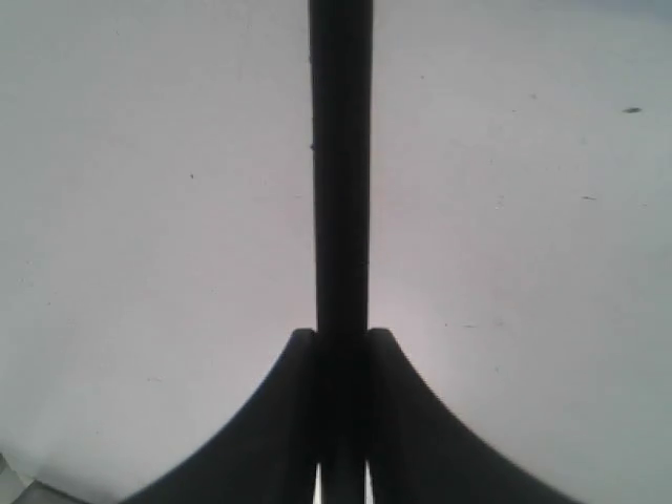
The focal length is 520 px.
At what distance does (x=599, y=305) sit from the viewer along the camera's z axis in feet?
0.833

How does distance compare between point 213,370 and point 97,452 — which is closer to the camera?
point 213,370

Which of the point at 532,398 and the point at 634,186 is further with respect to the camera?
the point at 532,398

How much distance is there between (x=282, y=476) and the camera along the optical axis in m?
0.065

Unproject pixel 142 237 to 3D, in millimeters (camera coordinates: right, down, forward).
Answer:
(-128, 6, 344)

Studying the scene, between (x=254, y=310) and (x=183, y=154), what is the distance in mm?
117

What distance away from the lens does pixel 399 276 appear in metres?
0.287

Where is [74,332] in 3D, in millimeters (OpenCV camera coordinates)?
(-227, 91, 453)

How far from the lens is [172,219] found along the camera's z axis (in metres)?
0.323

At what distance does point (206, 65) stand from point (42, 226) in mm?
208

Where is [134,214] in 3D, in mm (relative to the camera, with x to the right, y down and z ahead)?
(-128, -9, 332)

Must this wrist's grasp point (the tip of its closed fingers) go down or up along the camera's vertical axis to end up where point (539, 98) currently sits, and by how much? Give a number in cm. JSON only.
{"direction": "up", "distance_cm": 8.3}

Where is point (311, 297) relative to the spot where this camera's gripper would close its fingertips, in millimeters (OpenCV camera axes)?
(-17, 12, 202)

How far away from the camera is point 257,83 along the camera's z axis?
0.245 meters

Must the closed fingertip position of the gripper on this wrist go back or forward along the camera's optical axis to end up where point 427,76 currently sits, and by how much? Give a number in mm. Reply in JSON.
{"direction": "forward", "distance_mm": 96}

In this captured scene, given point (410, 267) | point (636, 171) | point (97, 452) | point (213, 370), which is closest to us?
point (636, 171)

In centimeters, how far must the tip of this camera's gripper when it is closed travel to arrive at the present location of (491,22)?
14.5

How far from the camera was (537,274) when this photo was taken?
0.839 feet

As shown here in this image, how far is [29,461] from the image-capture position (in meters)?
0.727

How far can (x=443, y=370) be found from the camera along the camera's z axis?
320 millimetres

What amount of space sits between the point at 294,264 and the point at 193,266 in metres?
0.077

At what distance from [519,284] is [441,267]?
0.128 ft

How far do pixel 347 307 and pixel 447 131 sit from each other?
0.481 feet

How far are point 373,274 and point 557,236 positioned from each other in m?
0.099

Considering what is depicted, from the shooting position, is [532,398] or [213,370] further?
[213,370]

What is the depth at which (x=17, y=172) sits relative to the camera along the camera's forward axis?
34.7 cm

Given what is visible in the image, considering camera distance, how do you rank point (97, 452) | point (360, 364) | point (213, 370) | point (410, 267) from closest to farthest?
1. point (360, 364)
2. point (410, 267)
3. point (213, 370)
4. point (97, 452)
